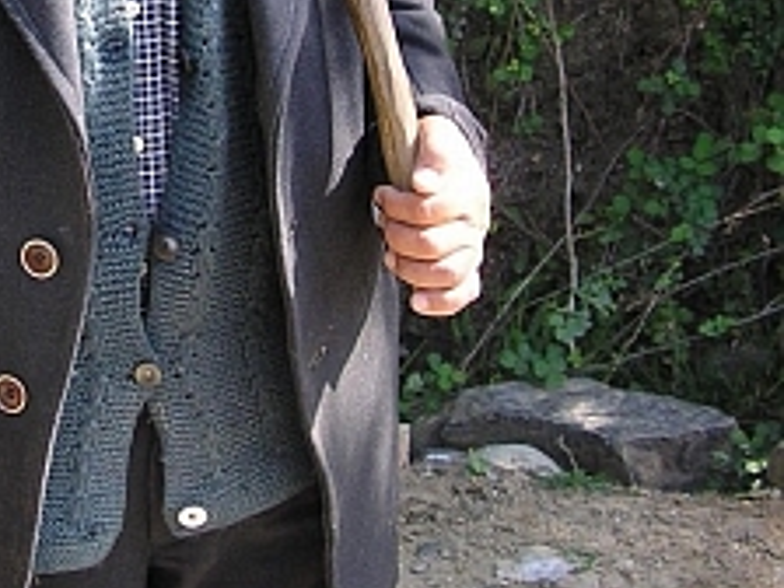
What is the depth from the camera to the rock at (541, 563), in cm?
374.8
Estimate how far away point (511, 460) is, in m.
4.27
